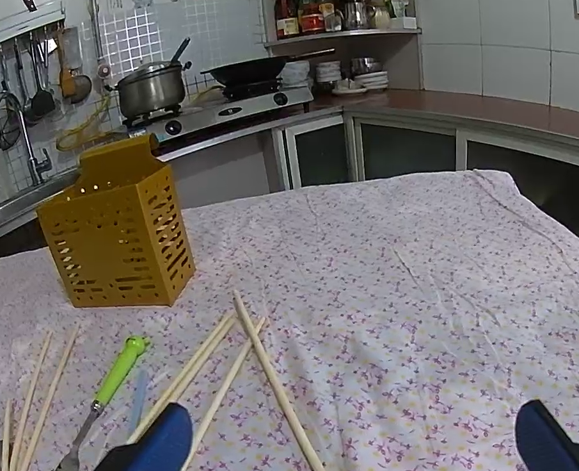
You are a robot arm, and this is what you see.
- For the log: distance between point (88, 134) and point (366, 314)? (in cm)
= 155.3
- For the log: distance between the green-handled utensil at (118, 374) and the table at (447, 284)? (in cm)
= 30.7
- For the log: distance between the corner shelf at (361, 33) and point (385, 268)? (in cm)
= 157.7
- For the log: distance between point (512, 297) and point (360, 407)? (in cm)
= 17.8
